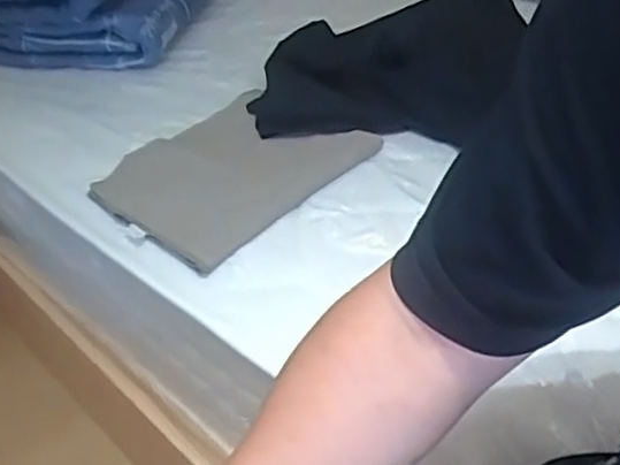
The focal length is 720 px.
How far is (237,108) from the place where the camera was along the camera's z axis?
0.967m

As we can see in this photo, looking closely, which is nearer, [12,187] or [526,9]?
[12,187]

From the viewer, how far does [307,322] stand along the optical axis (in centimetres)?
69.7

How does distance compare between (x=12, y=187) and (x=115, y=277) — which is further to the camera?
(x=12, y=187)

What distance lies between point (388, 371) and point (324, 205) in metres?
0.432

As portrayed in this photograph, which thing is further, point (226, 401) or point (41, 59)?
point (41, 59)

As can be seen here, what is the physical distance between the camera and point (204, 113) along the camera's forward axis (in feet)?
3.229

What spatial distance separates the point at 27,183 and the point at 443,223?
2.189 feet

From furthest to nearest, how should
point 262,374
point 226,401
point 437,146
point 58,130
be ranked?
point 58,130
point 437,146
point 226,401
point 262,374

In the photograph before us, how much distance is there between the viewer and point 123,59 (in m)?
1.098

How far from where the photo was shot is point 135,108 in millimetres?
1017

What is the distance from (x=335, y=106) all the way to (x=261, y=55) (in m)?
0.250

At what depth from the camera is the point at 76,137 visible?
948 millimetres

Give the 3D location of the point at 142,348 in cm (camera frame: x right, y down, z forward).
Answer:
(-20.6, 14.2, 87.0)

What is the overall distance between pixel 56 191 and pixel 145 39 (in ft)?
1.104

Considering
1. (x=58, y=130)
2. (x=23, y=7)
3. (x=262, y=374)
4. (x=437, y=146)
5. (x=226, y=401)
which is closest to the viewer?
(x=262, y=374)

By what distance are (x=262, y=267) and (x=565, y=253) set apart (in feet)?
1.526

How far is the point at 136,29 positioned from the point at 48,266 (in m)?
0.384

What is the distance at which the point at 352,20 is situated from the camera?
1126mm

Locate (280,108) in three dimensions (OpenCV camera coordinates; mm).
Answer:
(-39, -159, 925)

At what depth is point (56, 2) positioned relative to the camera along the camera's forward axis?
3.429ft

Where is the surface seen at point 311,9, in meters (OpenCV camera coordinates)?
(0.002, -0.414, 1.337)

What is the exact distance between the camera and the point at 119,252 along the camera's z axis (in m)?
0.792
